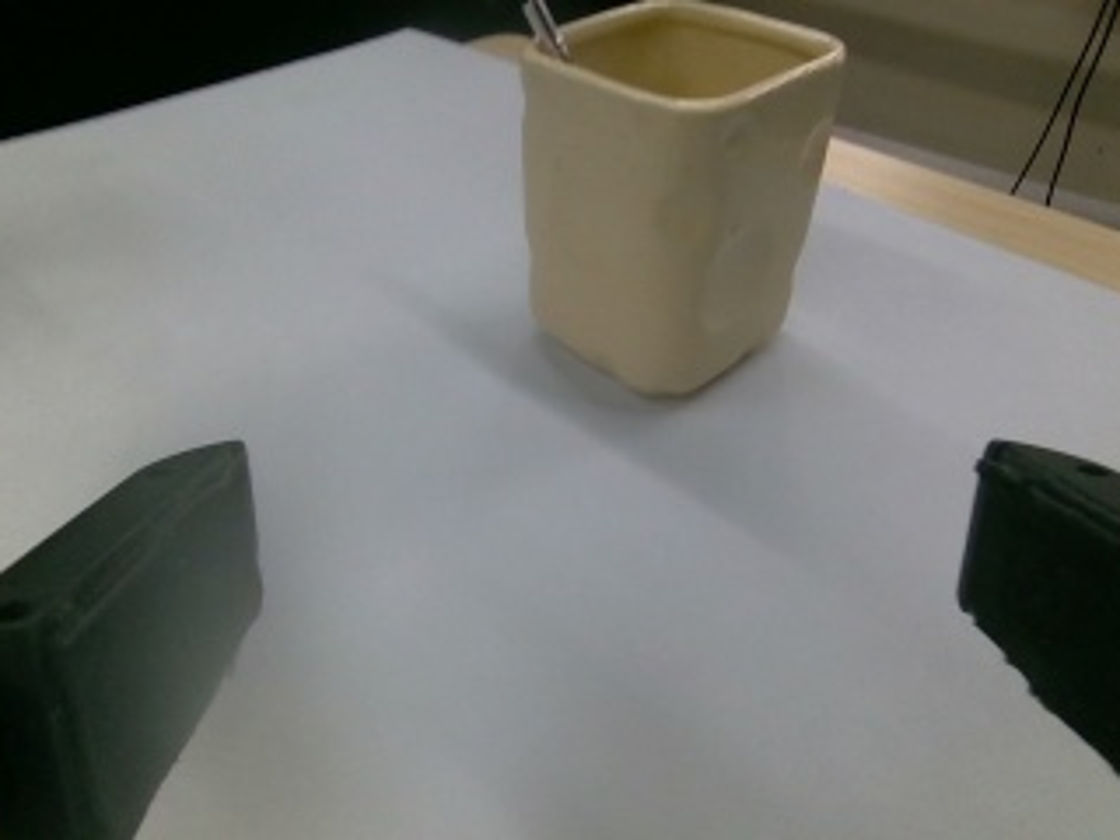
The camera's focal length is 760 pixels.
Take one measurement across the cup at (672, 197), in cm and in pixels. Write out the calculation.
True span: about 9.5 cm
Edge pixels: (526, 197), (813, 197)
Span in pixels = 813 - 526 = 287 px
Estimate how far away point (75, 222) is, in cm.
38.9
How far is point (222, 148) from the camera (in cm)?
44.9
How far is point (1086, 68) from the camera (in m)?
1.150
